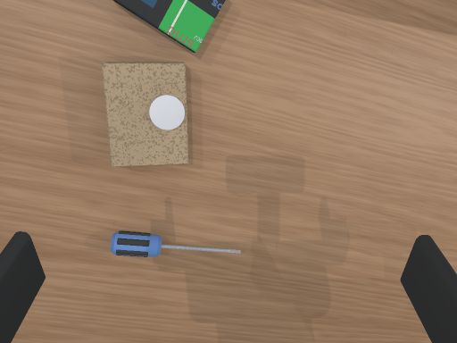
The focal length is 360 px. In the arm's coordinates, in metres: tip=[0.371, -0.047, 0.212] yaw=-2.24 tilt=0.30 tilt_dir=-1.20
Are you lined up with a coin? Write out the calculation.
Coin: at (167, 112)
Spot straight below the gripper: (186, 127)
Offset right in the picture ≈ -0.015 m
Offset up in the picture ≈ 0.016 m
Picture right, in the arm's axes = (cos(yaw), sin(yaw)) = (cos(-2.24), sin(-2.24)) = (-0.620, -0.784)
Picture up, in the arm's axes = (-sin(yaw), cos(yaw)) = (0.784, -0.620)
Move = offset right · picture right + offset up · picture up = -0.015 · (-0.620, -0.784) + 0.016 · (0.784, -0.620) = (0.022, 0.002) m
Goal = tip + move = (0.371, -0.047) + (0.022, 0.002) = (0.393, -0.045) m
Length of the move = √(0.022² + 0.002²) = 0.022 m
Lined up (within 0.02 m)? 0.022 ≥ 0.02, so no
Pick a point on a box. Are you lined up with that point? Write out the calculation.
Box: at (134, 116)
Spot straight below the gripper: (186, 127)
Offset right in the picture ≈ -0.038 m
Offset up in the picture ≈ 0.013 m
Picture right, in the arm's axes = (cos(yaw), sin(yaw)) = (cos(-2.24), sin(-2.24)) = (-0.620, -0.784)
Picture up, in the arm's axes = (-sin(yaw), cos(yaw)) = (0.784, -0.620)
Move = offset right · picture right + offset up · picture up = -0.038 · (-0.620, -0.784) + 0.013 · (0.784, -0.620) = (0.034, 0.022) m
Goal = tip + move = (0.371, -0.047) + (0.034, 0.022) = (0.405, -0.025) m
Length of the move = √(0.034² + 0.022²) = 0.040 m
Lined up (within 0.02 m)? 0.040 ≥ 0.02, so no
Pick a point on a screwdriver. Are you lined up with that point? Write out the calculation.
Screwdriver: at (148, 245)
Spot straight below the gripper: (186, 127)
Offset right in the picture ≈ -0.034 m
Offset up in the picture ≈ -0.094 m
Picture right, in the arm's axes = (cos(yaw), sin(yaw)) = (cos(-2.24), sin(-2.24)) = (-0.620, -0.784)
Picture up, in the arm's axes = (-sin(yaw), cos(yaw)) = (0.784, -0.620)
Move = offset right · picture right + offset up · picture up = -0.034 · (-0.620, -0.784) + (-0.094) · (0.784, -0.620) = (-0.053, 0.085) m
Goal = tip + move = (0.371, -0.047) + (-0.053, 0.085) = (0.318, 0.038) m
Length of the move = √((-0.053)² + 0.085²) = 0.100 m
Lined up (within 0.02 m)? 0.100 ≥ 0.02, so no
